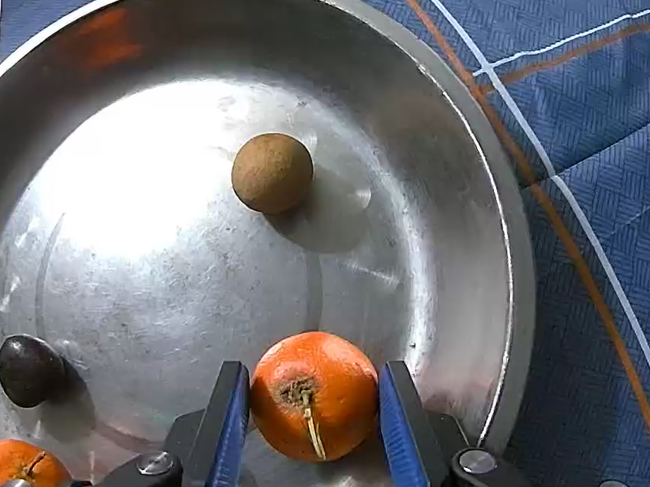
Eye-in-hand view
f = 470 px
Determine whether the brown round fruit at (270, 176) or the steel pan at (79, 214) is closer to the camera.
=> The brown round fruit
Tell me the width of the brown round fruit at (270, 176) in the real world. Give it in inches. A rough figure will do.
=> Approx. 1 inch
How far off is the dark round fruit at (32, 372) from whoever took this picture? Give it in inches. A rough figure will do.
=> Approx. 5 inches
